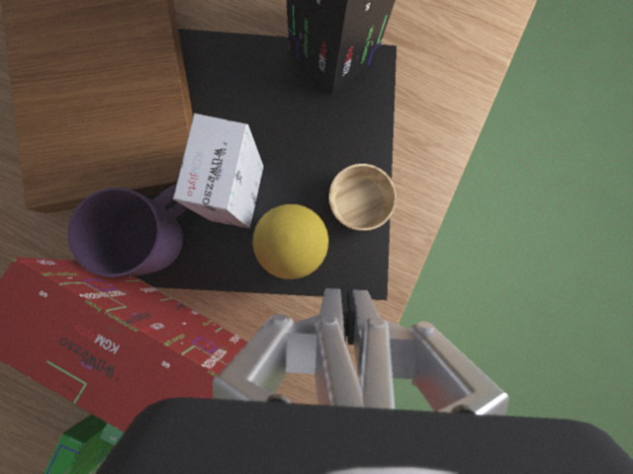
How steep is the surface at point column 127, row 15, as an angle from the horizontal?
0°
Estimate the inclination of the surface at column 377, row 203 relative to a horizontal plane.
1°
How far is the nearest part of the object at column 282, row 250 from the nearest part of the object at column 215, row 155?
0.01 m
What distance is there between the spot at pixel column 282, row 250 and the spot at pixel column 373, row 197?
0.12 m
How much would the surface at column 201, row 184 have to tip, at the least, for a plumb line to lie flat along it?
90°
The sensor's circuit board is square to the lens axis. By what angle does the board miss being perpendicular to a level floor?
84°
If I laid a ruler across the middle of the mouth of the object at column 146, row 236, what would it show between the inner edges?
0.07 m
